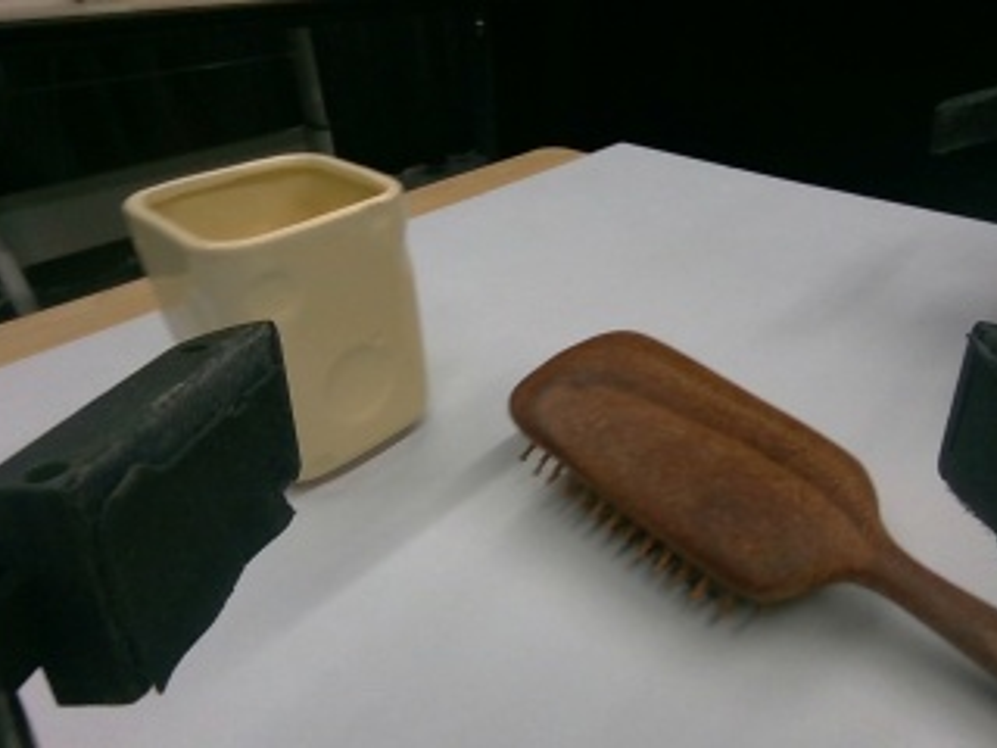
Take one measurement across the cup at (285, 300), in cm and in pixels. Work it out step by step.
Physical size: about 13.3 cm
Edges: (253, 164), (326, 473)
Size in pixels = sqrt((326 - 253)^2 + (473 - 164)^2) = 318 px
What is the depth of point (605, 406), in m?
0.248
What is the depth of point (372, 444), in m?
0.289
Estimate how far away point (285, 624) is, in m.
0.228
